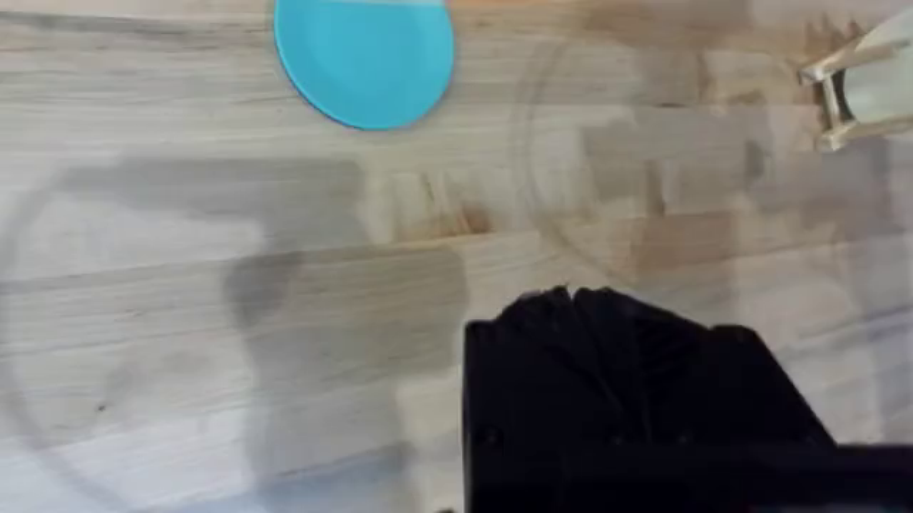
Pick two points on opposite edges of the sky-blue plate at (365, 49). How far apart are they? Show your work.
Actual span ≈ 11.0 cm
Edges: (283, 64), (452, 64)
Apparent span = 452 − 283 = 169 px
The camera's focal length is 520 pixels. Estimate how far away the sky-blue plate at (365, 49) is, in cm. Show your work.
Distance from the camera = focal length × actual span / apparent span = 520 × 11.0 / 169 = 33.8 cm
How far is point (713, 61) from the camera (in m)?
0.450
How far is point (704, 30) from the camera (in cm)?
44.4
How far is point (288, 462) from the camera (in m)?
0.330
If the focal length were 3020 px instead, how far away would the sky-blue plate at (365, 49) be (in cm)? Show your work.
Distance from the camera = focal length × actual span / apparent span = 3020 × 11.0 / 169 = 196.6 cm
